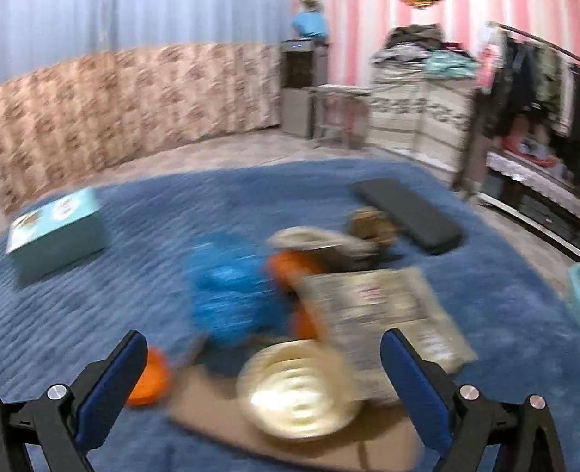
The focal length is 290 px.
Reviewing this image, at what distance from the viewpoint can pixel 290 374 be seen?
15.7 centimetres

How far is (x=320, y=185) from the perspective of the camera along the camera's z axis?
0.392 meters

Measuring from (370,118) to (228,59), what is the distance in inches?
56.40

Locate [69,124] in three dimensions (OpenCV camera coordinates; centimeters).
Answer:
(-161.0, -87.2, 153.8)

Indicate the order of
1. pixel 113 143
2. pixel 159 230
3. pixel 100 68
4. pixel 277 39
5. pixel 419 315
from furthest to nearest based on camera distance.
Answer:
pixel 277 39 > pixel 113 143 > pixel 100 68 > pixel 159 230 > pixel 419 315

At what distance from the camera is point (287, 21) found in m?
2.472

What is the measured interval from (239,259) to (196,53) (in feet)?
8.563

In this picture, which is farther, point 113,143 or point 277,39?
point 277,39

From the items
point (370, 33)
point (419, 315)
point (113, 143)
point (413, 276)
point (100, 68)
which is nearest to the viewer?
point (419, 315)

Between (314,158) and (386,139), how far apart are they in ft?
1.950

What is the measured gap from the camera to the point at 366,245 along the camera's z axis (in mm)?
243

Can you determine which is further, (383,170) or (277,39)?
(277,39)

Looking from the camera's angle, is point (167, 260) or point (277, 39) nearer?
point (167, 260)

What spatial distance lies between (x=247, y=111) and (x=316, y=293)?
9.592 feet

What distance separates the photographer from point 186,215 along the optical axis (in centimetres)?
31.5

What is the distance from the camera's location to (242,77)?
250.2 cm

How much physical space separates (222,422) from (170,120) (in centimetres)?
259.6

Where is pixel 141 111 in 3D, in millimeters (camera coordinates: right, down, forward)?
(-1205, -1063, 1985)

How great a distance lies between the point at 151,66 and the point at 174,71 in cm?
22.1

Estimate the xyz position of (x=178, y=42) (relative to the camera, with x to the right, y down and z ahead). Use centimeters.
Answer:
(-89.6, -167.6, 189.2)

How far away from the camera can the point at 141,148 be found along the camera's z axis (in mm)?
2138

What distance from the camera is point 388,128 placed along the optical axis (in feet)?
6.553

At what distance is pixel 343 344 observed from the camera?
138 mm
